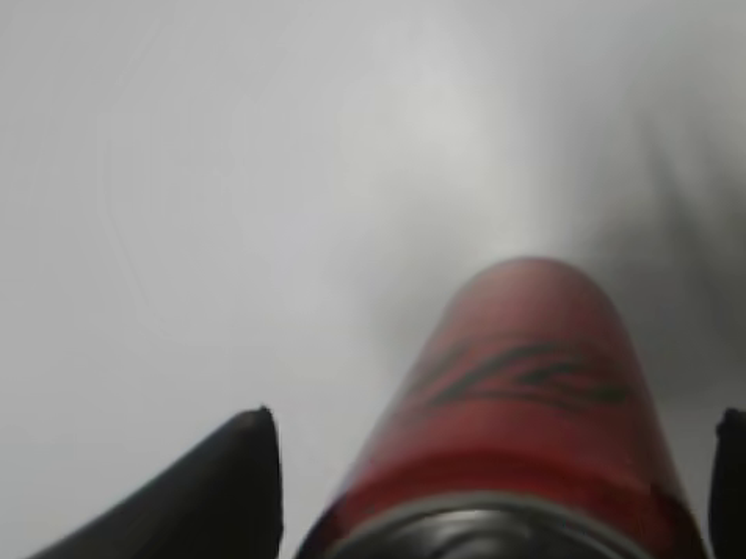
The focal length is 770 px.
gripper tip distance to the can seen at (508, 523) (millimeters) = 36
